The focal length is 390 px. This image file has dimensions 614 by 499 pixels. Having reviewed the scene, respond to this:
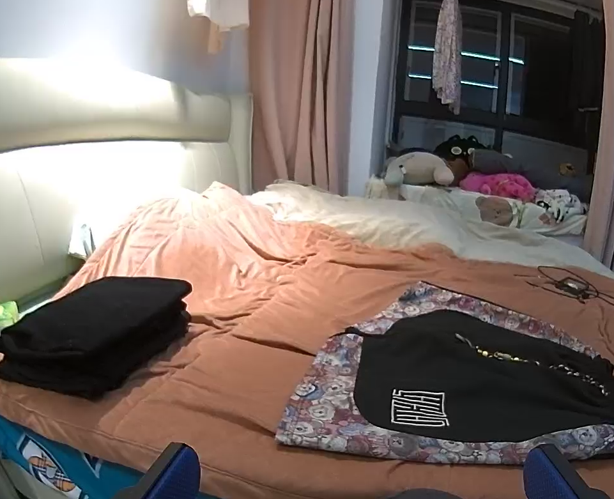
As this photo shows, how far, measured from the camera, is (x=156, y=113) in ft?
4.37

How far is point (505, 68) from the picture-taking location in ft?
7.57

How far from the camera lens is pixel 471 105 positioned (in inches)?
95.63

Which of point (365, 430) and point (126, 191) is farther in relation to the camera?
point (126, 191)

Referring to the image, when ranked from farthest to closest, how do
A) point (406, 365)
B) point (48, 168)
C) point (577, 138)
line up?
point (577, 138)
point (48, 168)
point (406, 365)

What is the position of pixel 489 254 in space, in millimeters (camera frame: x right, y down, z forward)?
(643, 0, 1285)

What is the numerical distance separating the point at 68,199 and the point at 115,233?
19.7 centimetres

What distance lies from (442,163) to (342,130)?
651 millimetres

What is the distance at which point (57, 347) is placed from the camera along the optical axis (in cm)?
41.4

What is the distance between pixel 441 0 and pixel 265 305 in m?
2.63

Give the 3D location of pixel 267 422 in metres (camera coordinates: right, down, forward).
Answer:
(-0.049, 0.193, 0.411)

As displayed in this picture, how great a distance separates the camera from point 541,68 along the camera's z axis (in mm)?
2208

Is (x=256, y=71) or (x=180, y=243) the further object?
(x=256, y=71)

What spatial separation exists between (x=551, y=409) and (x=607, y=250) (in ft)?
5.23

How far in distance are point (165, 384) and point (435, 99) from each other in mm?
2582

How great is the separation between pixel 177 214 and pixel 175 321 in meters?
0.48

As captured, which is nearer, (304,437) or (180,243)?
(304,437)

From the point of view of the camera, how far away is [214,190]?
1290 millimetres

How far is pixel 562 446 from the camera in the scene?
0.31m

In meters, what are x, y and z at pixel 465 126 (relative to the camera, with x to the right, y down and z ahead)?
(1.050, -0.891, 2.465)

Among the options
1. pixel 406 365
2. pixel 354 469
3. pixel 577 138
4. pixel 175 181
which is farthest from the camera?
pixel 577 138

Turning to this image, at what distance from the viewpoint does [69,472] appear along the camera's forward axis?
420mm

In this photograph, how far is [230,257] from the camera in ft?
3.22
